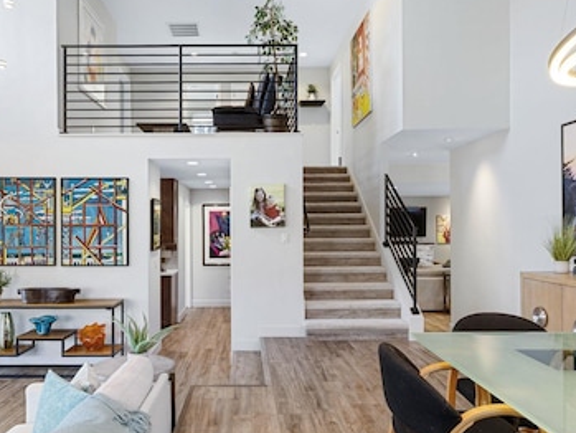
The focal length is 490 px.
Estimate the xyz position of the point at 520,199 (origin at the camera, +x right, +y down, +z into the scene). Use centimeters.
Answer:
(245, -18, 544)

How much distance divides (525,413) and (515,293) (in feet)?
13.6

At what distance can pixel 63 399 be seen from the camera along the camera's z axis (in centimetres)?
208

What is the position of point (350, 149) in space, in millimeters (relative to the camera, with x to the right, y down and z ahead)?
(1075, -1182, 8796)

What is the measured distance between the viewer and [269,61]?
23.0 feet

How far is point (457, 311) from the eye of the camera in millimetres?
6959

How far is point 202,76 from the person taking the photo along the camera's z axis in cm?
1039

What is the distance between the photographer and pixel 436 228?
11.7 metres

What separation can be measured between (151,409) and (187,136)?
3695 millimetres

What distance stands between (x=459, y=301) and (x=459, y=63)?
3191 mm

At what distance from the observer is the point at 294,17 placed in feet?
26.1

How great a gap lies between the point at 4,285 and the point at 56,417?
146 inches

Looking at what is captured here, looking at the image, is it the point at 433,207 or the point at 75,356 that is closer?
the point at 75,356

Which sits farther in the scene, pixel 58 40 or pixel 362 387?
pixel 58 40

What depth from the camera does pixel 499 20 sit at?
5.58m

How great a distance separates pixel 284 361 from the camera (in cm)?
485

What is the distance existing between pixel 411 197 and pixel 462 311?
196 inches

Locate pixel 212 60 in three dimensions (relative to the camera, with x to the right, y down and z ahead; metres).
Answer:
(-1.57, -3.14, 9.73)

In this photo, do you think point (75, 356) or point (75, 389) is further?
point (75, 356)

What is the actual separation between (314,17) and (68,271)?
18.2 feet

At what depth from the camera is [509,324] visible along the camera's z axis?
3.11 m

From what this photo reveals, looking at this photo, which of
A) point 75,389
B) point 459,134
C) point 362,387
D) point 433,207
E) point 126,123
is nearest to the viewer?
point 75,389

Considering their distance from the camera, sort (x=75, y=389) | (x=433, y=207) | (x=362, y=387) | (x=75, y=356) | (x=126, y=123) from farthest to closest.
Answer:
(x=433, y=207), (x=126, y=123), (x=75, y=356), (x=362, y=387), (x=75, y=389)
